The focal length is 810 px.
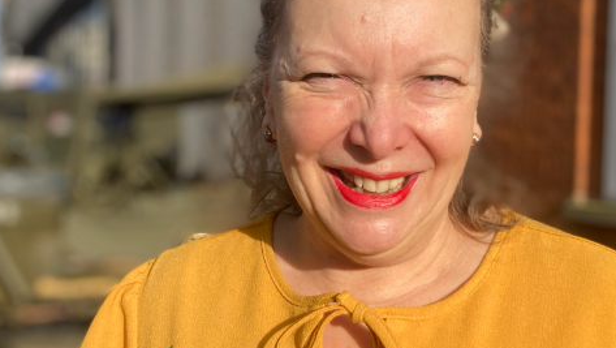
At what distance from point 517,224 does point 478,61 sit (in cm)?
28

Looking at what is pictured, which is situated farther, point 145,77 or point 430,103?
point 145,77

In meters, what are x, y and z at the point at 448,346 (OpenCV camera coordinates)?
(0.21, 0.26, 1.23)

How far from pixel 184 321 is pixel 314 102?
437 millimetres

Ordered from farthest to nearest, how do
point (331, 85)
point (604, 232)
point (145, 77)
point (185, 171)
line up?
point (145, 77)
point (185, 171)
point (604, 232)
point (331, 85)

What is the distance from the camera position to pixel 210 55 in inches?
466

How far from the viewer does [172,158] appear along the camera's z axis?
7.15m

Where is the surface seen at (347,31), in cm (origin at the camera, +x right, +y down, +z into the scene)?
(6, -21, 121)

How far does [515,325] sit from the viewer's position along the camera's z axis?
122 cm

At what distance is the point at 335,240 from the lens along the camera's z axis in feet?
4.34

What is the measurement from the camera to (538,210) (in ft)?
17.1

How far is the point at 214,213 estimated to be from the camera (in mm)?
5530

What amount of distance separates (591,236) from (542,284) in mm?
3919

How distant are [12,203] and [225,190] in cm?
148

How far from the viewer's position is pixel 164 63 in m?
13.9

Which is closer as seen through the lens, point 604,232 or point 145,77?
point 604,232

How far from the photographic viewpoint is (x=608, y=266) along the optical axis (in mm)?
1233

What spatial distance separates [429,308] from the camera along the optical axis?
4.15ft

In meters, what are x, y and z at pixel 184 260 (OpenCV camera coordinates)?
(-0.23, 0.16, 1.47)

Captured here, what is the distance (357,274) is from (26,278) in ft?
14.3

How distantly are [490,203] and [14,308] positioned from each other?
14.7 feet

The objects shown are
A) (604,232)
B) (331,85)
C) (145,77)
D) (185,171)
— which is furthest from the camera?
(145,77)
